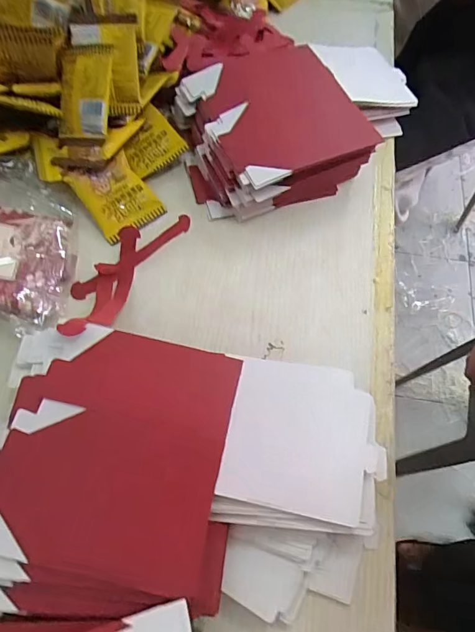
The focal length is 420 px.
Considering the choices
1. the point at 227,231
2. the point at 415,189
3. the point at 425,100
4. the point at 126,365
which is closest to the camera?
the point at 126,365

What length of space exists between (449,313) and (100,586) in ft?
4.03

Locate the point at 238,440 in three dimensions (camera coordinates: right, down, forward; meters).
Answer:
(0.001, 0.092, 0.311)

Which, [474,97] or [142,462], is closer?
[142,462]

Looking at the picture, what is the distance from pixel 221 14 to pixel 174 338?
456mm

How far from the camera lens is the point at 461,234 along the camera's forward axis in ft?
4.53

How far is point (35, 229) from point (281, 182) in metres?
0.24

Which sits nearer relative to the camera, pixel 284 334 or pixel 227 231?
pixel 284 334

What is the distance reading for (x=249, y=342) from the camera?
38.9cm

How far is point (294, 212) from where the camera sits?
17.81 inches

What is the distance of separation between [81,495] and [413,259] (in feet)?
4.14

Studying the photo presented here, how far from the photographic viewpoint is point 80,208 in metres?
0.44

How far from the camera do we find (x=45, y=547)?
27.1cm

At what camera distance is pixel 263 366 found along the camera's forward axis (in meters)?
0.34

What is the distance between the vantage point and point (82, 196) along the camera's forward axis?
1.430 feet

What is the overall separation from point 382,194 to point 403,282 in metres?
0.88

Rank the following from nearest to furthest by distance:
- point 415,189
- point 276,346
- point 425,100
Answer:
point 276,346 < point 425,100 < point 415,189

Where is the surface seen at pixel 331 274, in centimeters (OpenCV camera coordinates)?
(9.5, -4.2, 42.5)

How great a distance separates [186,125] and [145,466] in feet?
1.21

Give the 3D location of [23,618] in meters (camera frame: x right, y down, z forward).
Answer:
(-0.134, 0.189, 0.264)

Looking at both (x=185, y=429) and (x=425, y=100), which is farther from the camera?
(x=425, y=100)

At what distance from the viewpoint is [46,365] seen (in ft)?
1.05

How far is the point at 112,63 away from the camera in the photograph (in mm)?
428
